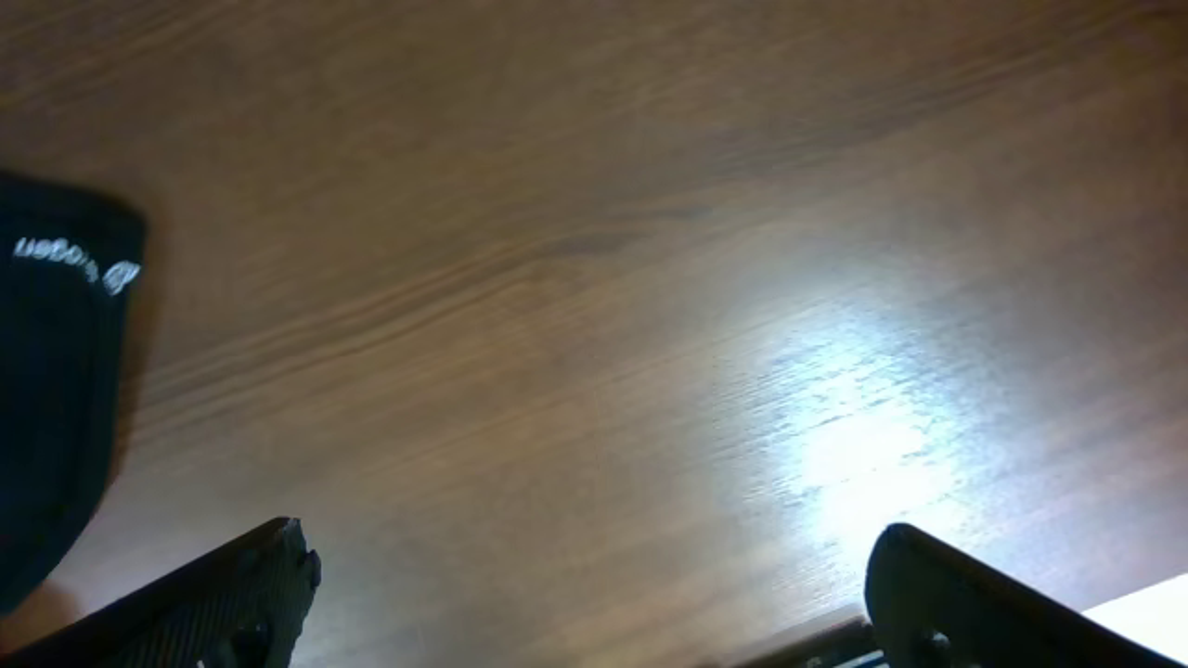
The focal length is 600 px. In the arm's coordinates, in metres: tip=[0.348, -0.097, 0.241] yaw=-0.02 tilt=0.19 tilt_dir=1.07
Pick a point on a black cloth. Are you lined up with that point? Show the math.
Black cloth: pixel (71, 232)
Going straight down, the gripper lands at: (551, 280)
Gap right in the image: about -0.248 m
Gap up in the image: about 0.028 m
Image right, in the arm's axes = (cos(yaw), sin(yaw)) = (cos(-0.02), sin(-0.02)) = (1.000, -0.020)
Image up, in the arm's axes = (-sin(yaw), cos(yaw)) = (0.020, 1.000)
Move = gap right * image right + gap up * image up = -0.248 * (1.000, -0.020) + 0.028 * (0.020, 1.000) = (-0.247, 0.033) m
New position = tip + move = (0.348, -0.097) + (-0.247, 0.033) = (0.101, -0.064) m
Distance to move = sqrt((-0.247)^2 + 0.033^2) = 0.249 m
Lined up (within 0.02 m)? 0.249 >= 0.02, so no
